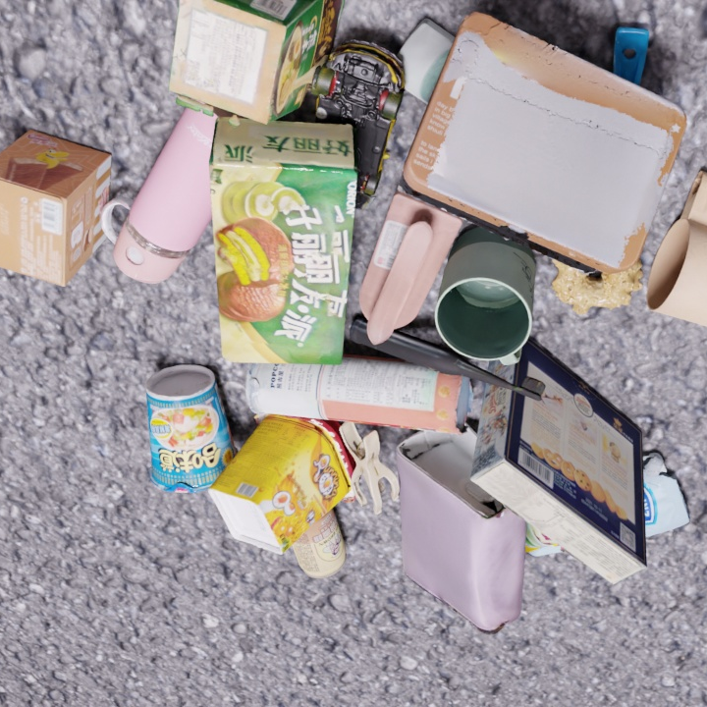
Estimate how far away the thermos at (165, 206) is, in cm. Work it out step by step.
Edge pixels: (216, 116), (111, 242)
Actual span across the line of sight ≈ 14.4 cm
Span in the image = √((216 - 111)² + (242 - 116)²) = 164 px
Focal length ≈ 900 px
Distance = focal length · actual span / span in the image = 900 · 14.4 / 164 = 79.0 cm
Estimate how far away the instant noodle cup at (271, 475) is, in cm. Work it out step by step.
Edge pixels: (230, 533), (338, 435)
Actual span across the line of sight ≈ 15.2 cm
Span in the image = √((338 - 230)² + (533 - 435)²) = 146 px
Distance = focal length · actual span / span in the image = 900 · 15.2 / 146 = 93.7 cm
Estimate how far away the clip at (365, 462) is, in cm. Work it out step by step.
Edge pixels: (343, 422), (380, 513)
Actual span across the line of sight ≈ 9.9 cm
Span in the image = √((380 - 343)² + (513 - 422)²) = 98 px
Distance = focal length · actual span / span in the image = 900 · 9.9 / 98 = 90.9 cm
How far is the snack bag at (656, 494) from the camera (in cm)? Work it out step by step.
Edge pixels: (532, 556), (672, 471)
Actual span across the line of sight ≈ 17.9 cm
Span in the image = √((672 - 532)² + (556 - 471)²) = 164 px
Distance = focal length · actual span / span in the image = 900 · 17.9 / 164 = 98.2 cm
